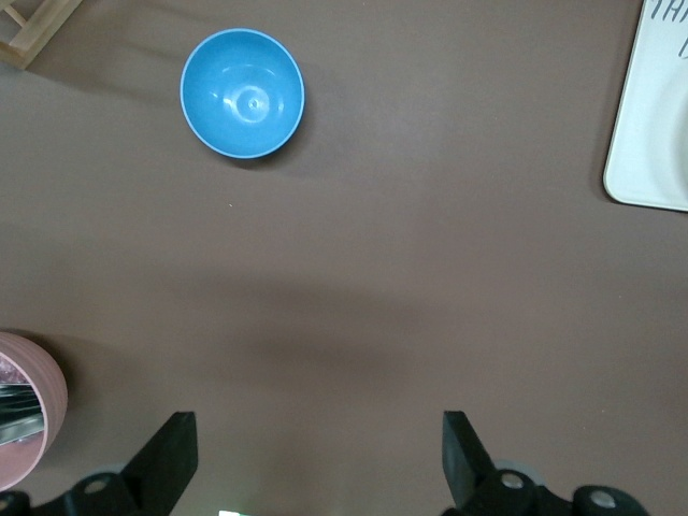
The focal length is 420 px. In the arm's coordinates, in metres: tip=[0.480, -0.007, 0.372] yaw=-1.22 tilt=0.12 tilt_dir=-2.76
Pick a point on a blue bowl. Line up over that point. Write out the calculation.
Blue bowl: pixel (242, 94)
Spot straight below the gripper: (338, 251)
Offset right in the image ≈ -0.107 m
Offset up in the image ≈ 0.190 m
Image right, in the arm's axes = (cos(yaw), sin(yaw)) = (cos(-1.22), sin(-1.22)) = (0.344, -0.939)
Image up, in the arm's axes = (-sin(yaw), cos(yaw)) = (0.939, 0.344)
Move = offset right * image right + offset up * image up = -0.107 * (0.344, -0.939) + 0.190 * (0.939, 0.344) = (0.142, 0.166) m
Goal = tip + move = (0.480, -0.007) + (0.142, 0.166) = (0.622, 0.159) m
Length of the move = sqrt(0.142^2 + 0.166^2) = 0.218 m
Lined up already (within 0.02 m)? 0.218 >= 0.02, so no
